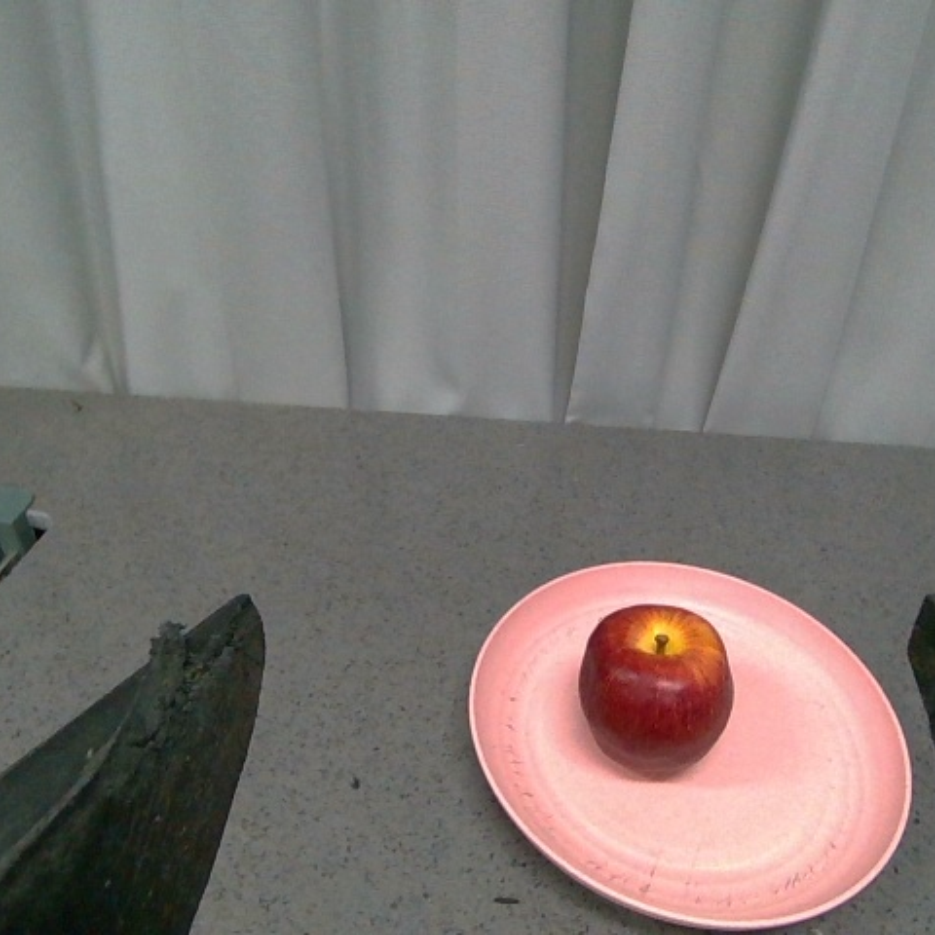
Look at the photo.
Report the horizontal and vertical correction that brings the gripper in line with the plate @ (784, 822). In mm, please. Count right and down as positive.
[+125, +268]

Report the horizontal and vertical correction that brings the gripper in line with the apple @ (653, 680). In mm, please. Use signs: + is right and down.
[+58, +195]

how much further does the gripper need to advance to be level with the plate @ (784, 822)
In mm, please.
164

